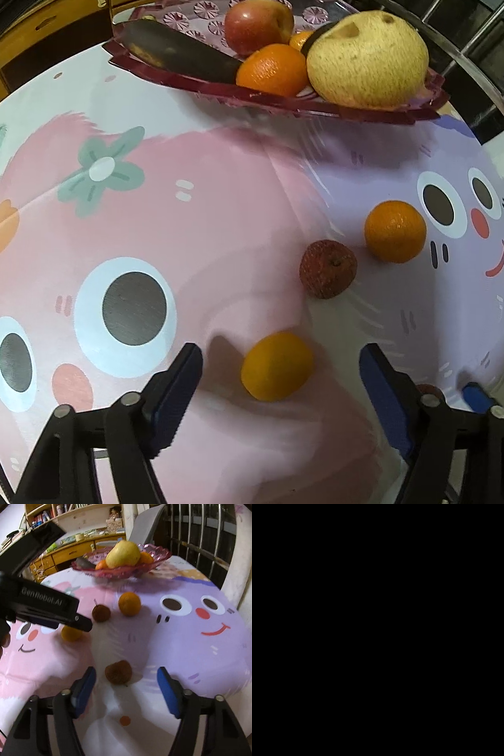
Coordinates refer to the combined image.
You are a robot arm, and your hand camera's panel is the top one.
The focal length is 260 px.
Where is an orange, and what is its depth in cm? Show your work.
Pixel: (277, 366)
Edges: (245, 390), (307, 343)
Size in the image = sqrt((307 - 245)^2 + (390 - 343)^2) = 78 px
Physical size: about 3.7 cm
Distance = focal length * physical size / size in the image = 260 * 3.7 / 78 = 12.3 cm
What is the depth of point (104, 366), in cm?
11.8
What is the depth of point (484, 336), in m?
0.176
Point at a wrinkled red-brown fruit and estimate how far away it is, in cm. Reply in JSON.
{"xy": [328, 269], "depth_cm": 12.8}
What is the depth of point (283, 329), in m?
0.144
